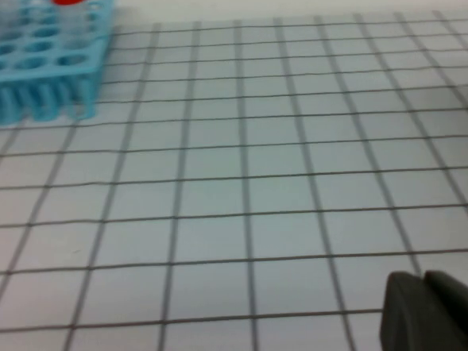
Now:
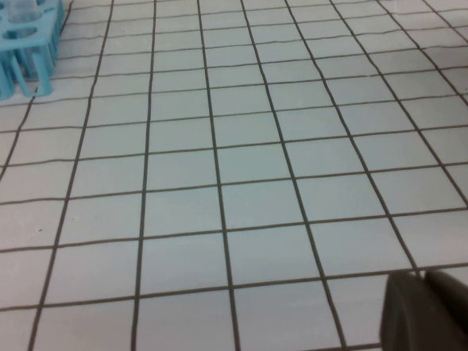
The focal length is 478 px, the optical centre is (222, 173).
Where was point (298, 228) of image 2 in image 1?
[320, 261]
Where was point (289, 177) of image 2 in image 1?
[314, 210]
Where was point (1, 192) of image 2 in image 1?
[40, 212]
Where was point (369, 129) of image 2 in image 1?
[396, 165]
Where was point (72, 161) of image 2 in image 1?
[108, 185]
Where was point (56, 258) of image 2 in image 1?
[90, 280]
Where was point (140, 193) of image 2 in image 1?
[170, 219]
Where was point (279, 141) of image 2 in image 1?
[306, 173]
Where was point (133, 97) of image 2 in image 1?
[169, 123]
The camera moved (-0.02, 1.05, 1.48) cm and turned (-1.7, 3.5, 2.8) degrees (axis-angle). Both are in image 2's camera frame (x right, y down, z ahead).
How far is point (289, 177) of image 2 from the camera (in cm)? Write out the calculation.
Match in image 1: (314, 210)
Lens distortion: small
Corrected for the turn = (314, 210) rotated by (1.7, -3.5, -2.8) degrees = (285, 192)
Disparity in y = 192 - 177 = 15 px
Pixels from centre = 192 - 173 = 19 px
Depth = (focal length * move down - pixels from centre * move ahead) / disparity = (478 * 1.05 - 19 * 1.48) / 15 = (501.9 - 28.12) / 15 = 473.78 / 15 = 31.6 cm
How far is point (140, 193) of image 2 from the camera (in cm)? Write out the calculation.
Match in image 1: (170, 219)
Lens distortion: small
Corrected for the turn = (170, 219) rotated by (1.7, -3.5, -2.8) degrees = (142, 208)
Disparity in y = 208 - 193 = 15 px
Pixels from centre = 208 - 173 = 35 px
Depth = (focal length * move down - pixels from centre * move ahead) / disparity = (478 * 1.05 - 35 * 1.48) / 15 = (501.9 - 51.8) / 15 = 450.1 / 15 = 30.0 cm
